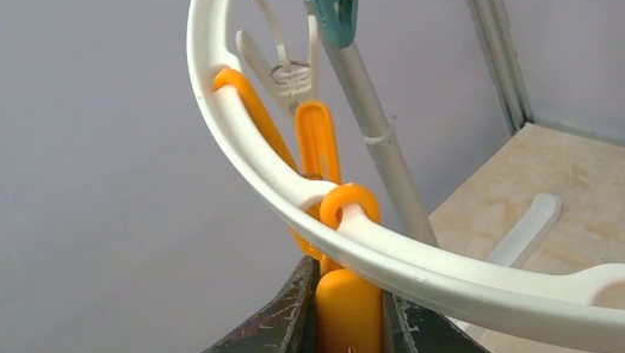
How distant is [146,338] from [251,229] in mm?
170

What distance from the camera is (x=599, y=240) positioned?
0.53 m

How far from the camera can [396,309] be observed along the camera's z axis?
10.0 centimetres

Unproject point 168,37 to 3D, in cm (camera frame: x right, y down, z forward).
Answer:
(-13.8, -13.5, 52.5)

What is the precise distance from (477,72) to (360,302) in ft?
2.23

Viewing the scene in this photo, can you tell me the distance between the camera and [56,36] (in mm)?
483

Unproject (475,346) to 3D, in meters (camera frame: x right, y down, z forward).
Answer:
(0.027, 0.028, 0.081)

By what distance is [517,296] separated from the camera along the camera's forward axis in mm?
83

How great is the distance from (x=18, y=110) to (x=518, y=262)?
512 millimetres

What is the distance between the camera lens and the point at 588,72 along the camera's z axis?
618 mm

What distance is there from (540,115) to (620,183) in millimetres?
196

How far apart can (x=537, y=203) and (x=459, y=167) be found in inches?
7.48

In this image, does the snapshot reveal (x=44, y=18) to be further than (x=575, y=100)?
No

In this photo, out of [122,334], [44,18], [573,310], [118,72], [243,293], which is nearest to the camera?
[573,310]

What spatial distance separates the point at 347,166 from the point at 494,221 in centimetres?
19.8

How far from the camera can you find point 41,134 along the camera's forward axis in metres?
0.50

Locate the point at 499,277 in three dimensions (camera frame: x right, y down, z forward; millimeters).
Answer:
(33, 18, 87)

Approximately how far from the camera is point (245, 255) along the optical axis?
63.3 centimetres

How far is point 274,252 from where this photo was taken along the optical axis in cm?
65.0

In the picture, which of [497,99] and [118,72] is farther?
[497,99]

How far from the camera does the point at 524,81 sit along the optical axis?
724mm

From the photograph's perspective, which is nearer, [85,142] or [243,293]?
[85,142]

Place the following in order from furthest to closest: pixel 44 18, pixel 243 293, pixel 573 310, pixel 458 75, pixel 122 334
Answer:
pixel 458 75
pixel 243 293
pixel 122 334
pixel 44 18
pixel 573 310
